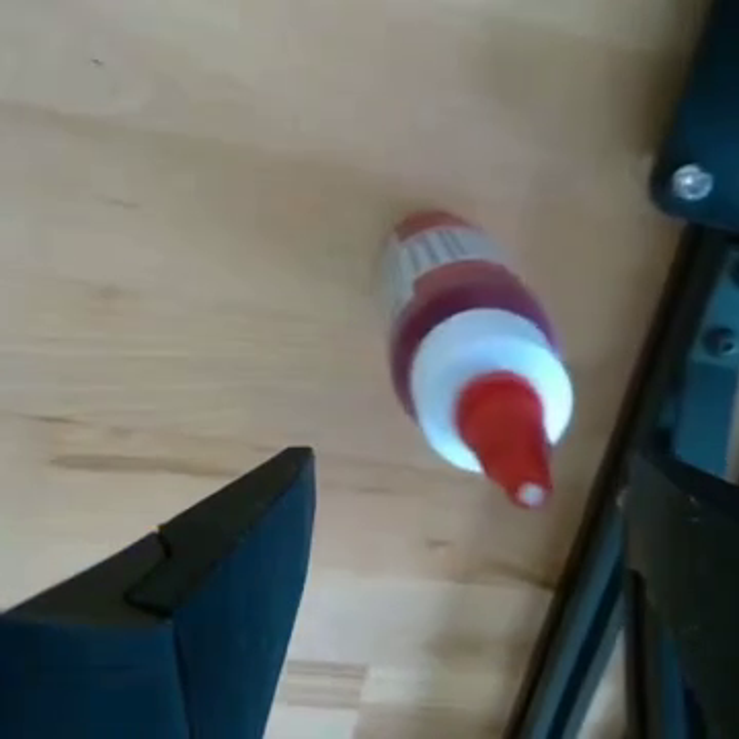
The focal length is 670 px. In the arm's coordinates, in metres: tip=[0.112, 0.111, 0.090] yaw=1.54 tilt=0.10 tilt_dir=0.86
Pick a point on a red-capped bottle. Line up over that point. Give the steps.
Red-capped bottle: pixel (469, 370)
Where the gripper would land: (474, 456)
Offset right in the picture ≈ -0.001 m
Offset up in the picture ≈ 0.015 m
Picture right, in the arm's axes = (cos(yaw), sin(yaw)) = (cos(1.54), sin(1.54)) = (0.031, 1.000)
Picture up, in the arm's axes = (-sin(yaw), cos(yaw)) = (-1.000, 0.031)
Move = offset right * picture right + offset up * picture up = -0.001 * (0.031, 1.000) + 0.015 * (-1.000, 0.031) = (-0.015, -0.001) m
Target = tip + move = (0.112, 0.111) + (-0.015, -0.001) = (0.097, 0.110) m
Length of the move = sqrt((-0.015)^2 + (-0.001)^2) = 0.015 m
Lined up before the move (within 0.02 m)? 0.015 < 0.02, so yes
